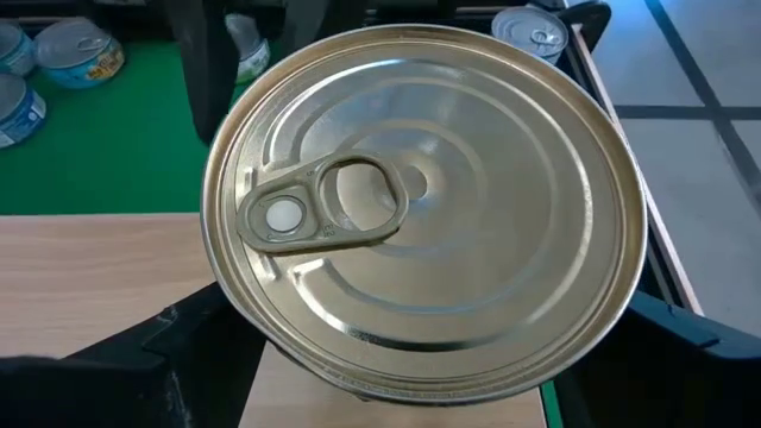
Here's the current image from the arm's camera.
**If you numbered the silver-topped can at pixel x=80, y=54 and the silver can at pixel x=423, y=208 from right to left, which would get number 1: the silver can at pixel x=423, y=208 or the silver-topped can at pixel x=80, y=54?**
The silver can

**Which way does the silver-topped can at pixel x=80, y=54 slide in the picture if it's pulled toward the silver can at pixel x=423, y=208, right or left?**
Right

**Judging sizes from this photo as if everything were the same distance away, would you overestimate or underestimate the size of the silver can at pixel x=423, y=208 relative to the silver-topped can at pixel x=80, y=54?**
Overestimate

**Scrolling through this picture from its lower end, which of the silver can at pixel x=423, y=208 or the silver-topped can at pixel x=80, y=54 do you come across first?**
The silver can

